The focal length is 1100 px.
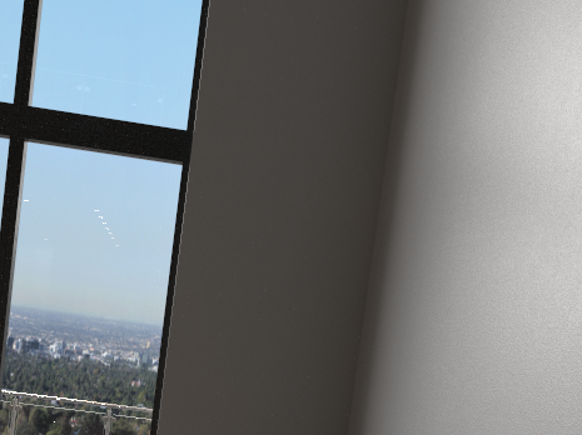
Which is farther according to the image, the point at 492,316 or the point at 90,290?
the point at 90,290

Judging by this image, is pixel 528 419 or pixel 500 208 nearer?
pixel 528 419

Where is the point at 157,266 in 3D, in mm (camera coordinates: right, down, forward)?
(-692, 254, 5734)

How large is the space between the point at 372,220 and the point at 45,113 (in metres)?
1.70

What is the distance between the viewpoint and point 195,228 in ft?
18.1

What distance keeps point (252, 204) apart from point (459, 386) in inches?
85.7

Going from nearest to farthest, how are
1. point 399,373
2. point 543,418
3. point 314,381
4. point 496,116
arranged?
1. point 543,418
2. point 496,116
3. point 399,373
4. point 314,381

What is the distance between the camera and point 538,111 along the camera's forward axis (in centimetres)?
330

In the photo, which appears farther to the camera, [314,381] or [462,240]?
[314,381]

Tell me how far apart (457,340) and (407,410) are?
652 mm

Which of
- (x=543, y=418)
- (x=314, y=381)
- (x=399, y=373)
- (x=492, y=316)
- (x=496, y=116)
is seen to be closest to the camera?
(x=543, y=418)

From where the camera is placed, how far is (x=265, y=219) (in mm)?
5550

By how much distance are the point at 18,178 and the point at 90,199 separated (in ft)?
1.22

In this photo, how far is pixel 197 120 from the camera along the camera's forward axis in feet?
18.2

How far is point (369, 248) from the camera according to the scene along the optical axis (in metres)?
5.60

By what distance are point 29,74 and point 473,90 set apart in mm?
2487

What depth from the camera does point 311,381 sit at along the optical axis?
550 cm

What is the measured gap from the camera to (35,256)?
223 inches

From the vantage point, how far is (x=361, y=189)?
5.62 meters

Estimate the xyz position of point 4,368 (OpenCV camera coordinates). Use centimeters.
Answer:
(-147, 76, 559)

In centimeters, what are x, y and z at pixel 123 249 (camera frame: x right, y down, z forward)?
(-86, 17, 572)

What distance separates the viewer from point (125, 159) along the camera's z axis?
577cm

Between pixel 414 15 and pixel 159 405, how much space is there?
226 centimetres
